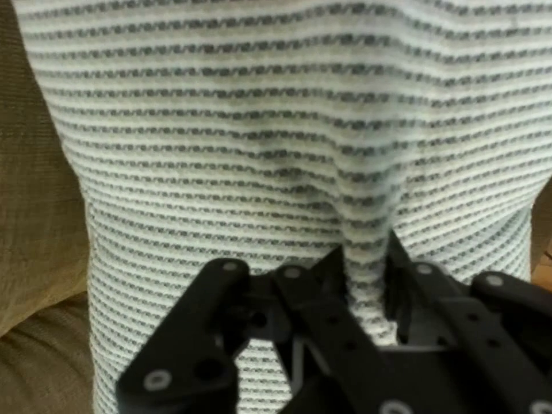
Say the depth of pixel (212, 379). 88 mm.
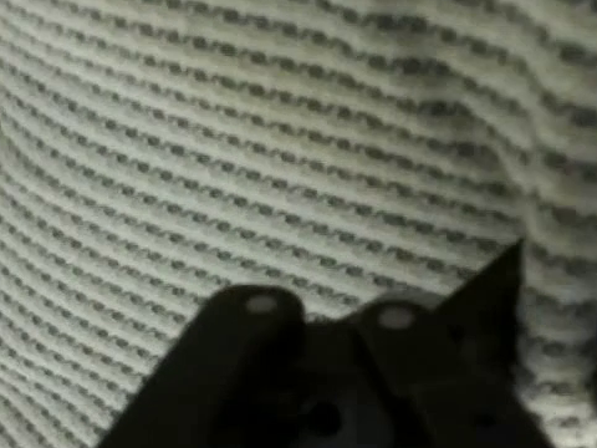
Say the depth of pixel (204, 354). 117 mm.
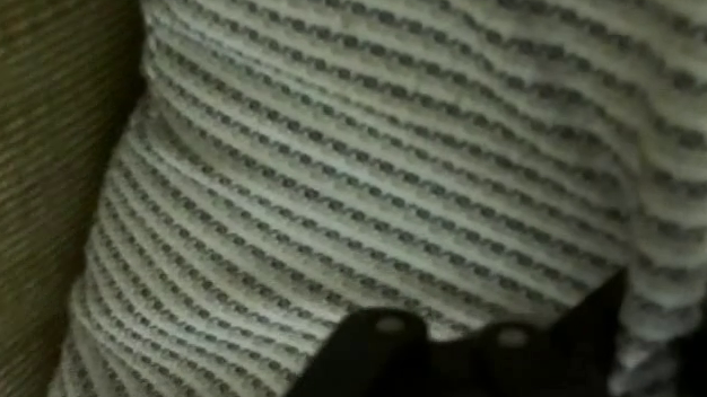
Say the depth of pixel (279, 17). 164 mm.
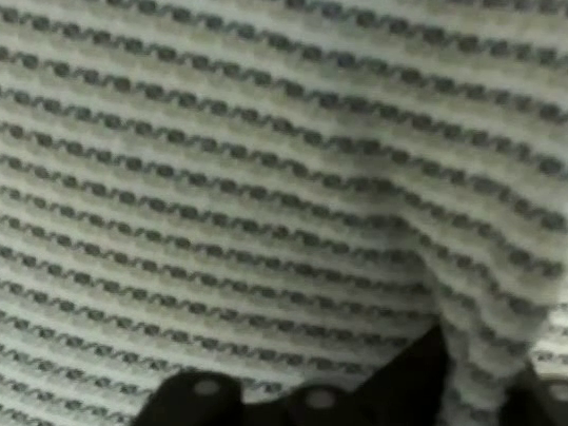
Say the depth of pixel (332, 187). 146 mm.
